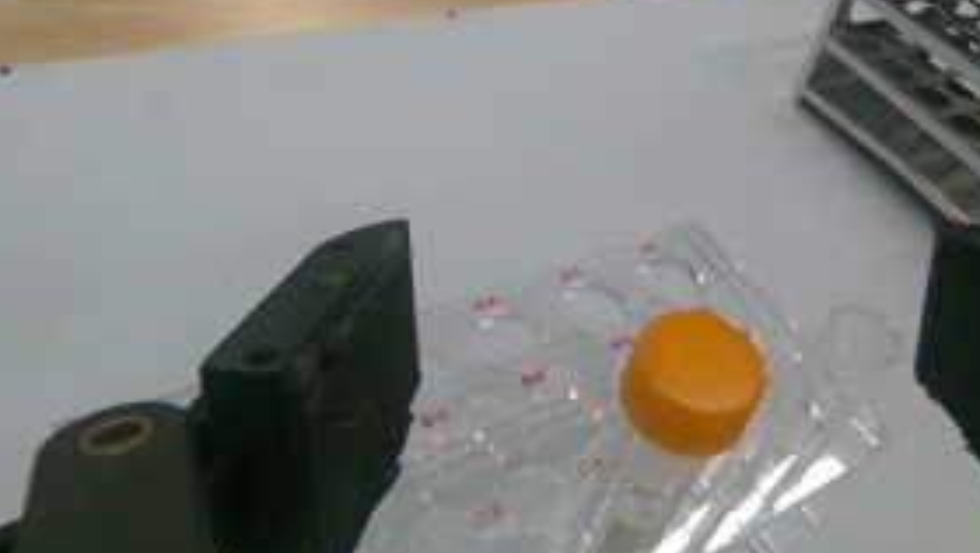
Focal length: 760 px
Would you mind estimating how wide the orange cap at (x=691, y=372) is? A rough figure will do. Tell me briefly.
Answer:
The orange cap at (x=691, y=372) measures 19 mm across.
